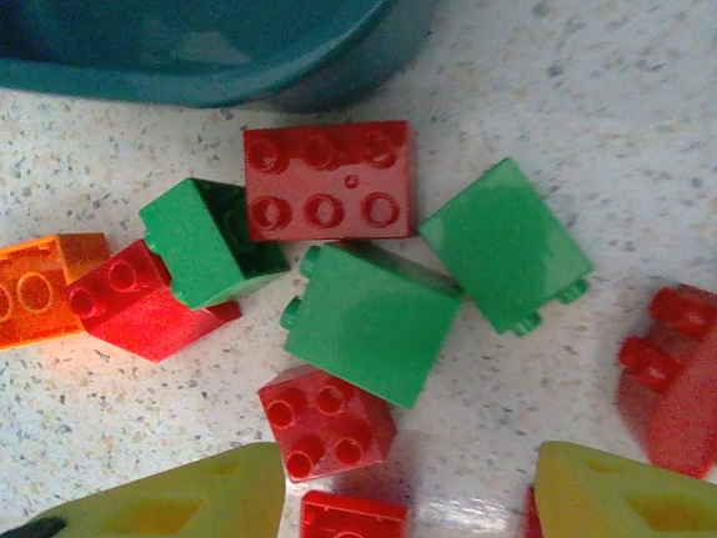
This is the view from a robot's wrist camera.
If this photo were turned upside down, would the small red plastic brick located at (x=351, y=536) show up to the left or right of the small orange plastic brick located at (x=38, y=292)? left
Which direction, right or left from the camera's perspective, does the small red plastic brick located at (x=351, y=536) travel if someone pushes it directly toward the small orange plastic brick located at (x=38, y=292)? left
